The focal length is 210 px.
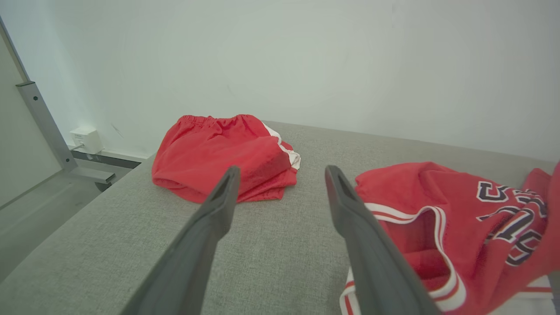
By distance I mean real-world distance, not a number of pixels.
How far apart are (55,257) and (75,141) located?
0.828 meters

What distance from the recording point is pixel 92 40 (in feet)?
1.999

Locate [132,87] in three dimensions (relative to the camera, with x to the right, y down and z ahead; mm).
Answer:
(-481, -259, 662)

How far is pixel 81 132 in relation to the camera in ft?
2.481

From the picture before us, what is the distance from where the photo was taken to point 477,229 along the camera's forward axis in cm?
18.2

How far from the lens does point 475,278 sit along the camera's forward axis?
14.4 cm

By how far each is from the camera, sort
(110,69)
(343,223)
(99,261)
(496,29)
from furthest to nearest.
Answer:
(110,69), (496,29), (99,261), (343,223)

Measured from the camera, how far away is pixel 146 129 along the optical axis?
28.82 inches

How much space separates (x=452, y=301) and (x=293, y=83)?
0.553m

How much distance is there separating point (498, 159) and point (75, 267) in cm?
64.0

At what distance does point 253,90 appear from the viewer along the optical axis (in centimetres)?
60.3

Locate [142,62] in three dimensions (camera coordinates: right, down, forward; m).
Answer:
(-0.418, -0.317, 0.617)

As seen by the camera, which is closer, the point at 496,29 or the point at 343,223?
the point at 343,223

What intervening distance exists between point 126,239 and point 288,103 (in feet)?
1.643

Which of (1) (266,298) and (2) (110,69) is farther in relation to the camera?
(2) (110,69)

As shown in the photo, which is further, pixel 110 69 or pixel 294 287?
pixel 110 69

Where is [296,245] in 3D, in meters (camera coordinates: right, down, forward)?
(0.015, 0.078, 0.209)

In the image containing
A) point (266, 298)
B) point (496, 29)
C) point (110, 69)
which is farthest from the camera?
point (110, 69)

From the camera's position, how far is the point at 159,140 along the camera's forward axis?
0.747m

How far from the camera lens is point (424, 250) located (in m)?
0.160

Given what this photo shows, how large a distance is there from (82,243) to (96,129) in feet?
2.569

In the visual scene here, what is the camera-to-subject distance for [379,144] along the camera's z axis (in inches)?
15.34

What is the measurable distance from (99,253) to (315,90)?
1.800ft
